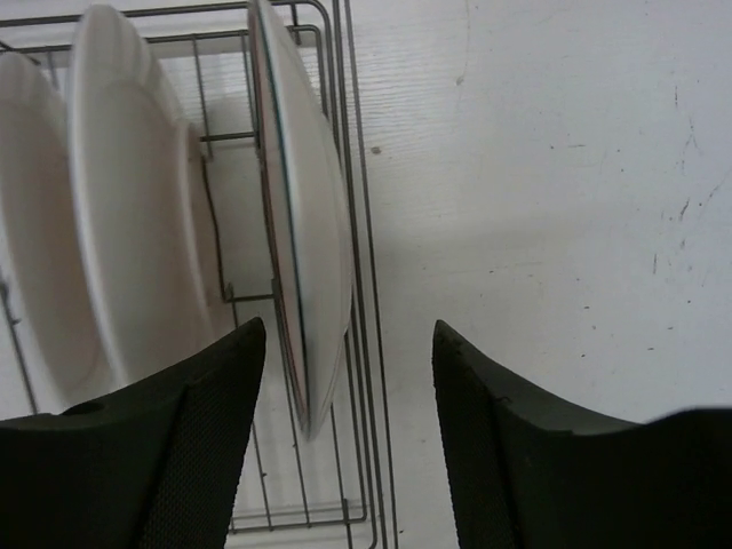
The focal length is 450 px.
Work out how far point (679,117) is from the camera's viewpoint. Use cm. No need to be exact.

Depth: 32 cm.

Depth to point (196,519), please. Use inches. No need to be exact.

Approximately 4 in.

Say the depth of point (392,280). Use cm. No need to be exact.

34 cm, roughly.

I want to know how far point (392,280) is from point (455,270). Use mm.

Just about 48 mm.

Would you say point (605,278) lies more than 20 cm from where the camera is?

yes

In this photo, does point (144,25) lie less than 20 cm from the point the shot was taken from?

no

